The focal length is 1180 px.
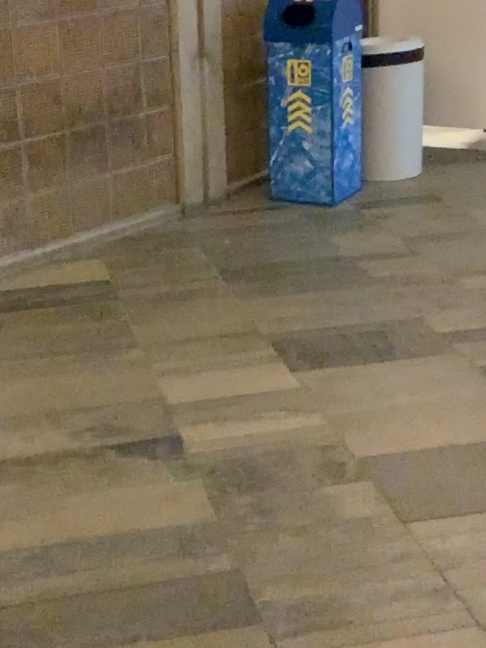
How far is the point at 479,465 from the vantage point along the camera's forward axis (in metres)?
3.37

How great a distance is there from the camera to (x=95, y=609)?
2.78 m

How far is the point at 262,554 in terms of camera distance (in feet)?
9.79

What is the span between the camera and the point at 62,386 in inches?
155

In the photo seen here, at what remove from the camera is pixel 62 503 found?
3231 millimetres

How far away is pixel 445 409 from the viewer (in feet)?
12.2

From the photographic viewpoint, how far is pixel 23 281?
4842 mm

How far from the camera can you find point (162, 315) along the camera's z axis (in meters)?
4.50
